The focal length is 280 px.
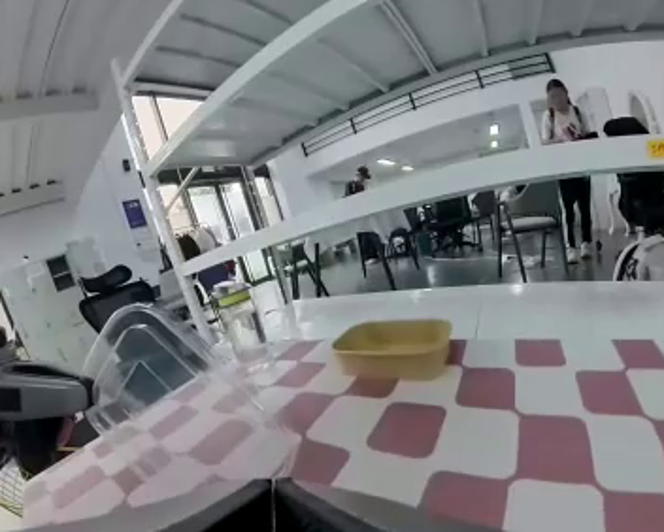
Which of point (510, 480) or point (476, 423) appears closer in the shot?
point (510, 480)

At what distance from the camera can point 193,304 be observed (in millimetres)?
1085

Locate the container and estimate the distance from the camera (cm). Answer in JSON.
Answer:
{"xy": [142, 355], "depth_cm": 16.2}

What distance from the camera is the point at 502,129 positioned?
5.150 meters

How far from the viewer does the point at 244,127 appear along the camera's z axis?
103.3cm

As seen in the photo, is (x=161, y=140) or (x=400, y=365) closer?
(x=400, y=365)

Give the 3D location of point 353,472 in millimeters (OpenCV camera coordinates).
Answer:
(28, 186, 220)

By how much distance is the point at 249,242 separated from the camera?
2.776 feet

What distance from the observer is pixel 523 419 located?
23.9 cm

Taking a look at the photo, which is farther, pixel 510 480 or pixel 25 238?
pixel 25 238

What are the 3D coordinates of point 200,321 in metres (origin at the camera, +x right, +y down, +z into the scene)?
(-0.543, 0.217, 1.090)

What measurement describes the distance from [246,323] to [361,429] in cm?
28.6

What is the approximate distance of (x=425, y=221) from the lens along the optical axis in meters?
4.380

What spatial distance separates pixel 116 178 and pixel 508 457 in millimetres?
5087

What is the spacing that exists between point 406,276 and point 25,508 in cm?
351.0

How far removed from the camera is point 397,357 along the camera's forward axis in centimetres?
36.5

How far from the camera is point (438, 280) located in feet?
9.563

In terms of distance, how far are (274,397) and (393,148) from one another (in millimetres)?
6490
